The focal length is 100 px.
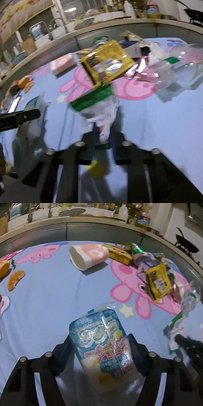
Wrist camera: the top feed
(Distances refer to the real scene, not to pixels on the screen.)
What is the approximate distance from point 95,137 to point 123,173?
0.187ft

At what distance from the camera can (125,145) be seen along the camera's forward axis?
7.5 cm

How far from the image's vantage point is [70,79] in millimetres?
254

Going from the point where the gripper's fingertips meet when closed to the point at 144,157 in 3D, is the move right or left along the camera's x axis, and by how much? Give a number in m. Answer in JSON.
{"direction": "right", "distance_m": 0.032}

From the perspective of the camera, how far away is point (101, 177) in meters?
0.09

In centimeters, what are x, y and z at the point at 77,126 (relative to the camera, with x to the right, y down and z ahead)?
(-3.9, 4.0, 14.7)

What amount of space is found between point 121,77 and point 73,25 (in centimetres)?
123.4

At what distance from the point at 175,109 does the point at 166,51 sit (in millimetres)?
227

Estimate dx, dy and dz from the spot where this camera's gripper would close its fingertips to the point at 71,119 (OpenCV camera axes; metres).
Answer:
(-0.055, -0.006, 0.031)

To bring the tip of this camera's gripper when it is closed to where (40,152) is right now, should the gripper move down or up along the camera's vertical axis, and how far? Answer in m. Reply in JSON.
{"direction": "down", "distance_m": 0.053}

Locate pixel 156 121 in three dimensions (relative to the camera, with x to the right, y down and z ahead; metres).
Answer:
(0.075, 0.027, 0.115)

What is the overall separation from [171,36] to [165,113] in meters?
0.83

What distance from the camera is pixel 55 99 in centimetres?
21.4

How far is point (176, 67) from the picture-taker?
0.543ft

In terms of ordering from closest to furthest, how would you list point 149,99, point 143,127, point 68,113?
point 143,127
point 149,99
point 68,113

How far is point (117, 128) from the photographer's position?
0.420ft

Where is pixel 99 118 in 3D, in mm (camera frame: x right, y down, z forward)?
(-3, 22, 124)

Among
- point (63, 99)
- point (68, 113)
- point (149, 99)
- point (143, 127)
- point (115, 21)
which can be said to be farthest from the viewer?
point (115, 21)

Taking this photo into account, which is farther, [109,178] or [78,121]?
[78,121]

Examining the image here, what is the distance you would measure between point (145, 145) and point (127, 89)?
102 millimetres

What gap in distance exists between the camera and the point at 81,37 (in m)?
0.64

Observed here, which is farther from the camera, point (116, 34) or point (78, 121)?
point (116, 34)

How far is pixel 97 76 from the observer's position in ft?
0.65

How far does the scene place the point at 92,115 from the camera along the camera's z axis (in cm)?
12.9

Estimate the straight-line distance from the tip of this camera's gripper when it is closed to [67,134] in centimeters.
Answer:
6.0

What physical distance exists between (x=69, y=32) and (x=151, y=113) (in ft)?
4.13

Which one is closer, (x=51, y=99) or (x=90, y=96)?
(x=90, y=96)
